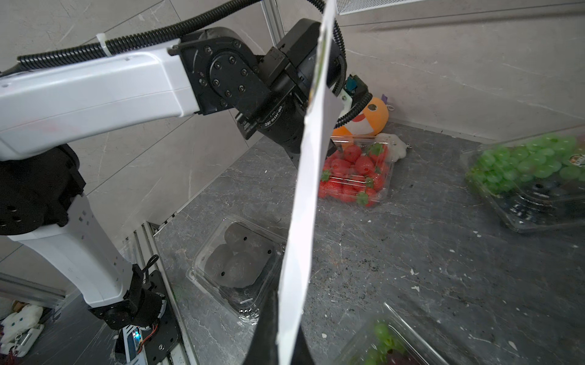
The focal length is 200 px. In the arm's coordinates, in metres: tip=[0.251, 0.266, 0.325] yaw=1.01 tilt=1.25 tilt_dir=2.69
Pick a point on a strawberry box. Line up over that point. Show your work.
Strawberry box: at (356, 175)
Where the gripper would land: below the picture
Offset right in the picture ≈ 0.090 m
Offset up in the picture ≈ 0.301 m
Picture right, in the arm's axes = (cos(yaw), sin(yaw)) = (cos(1.01), sin(1.01)) = (0.532, 0.847)
Picture up, in the arm's axes = (-sin(yaw), cos(yaw)) = (-0.847, 0.532)
Move = offset right * picture right + offset up * picture up = 0.090 * (0.532, 0.847) + 0.301 * (-0.847, 0.532) = (-0.207, 0.236) m
New position = tip + move = (0.251, 0.266) + (-0.207, 0.236) = (0.044, 0.502) m
Length of the move = sqrt((-0.207)^2 + 0.236^2) = 0.314 m
Lined up to begin with (within 0.02 m)? 0.314 >= 0.02, so no
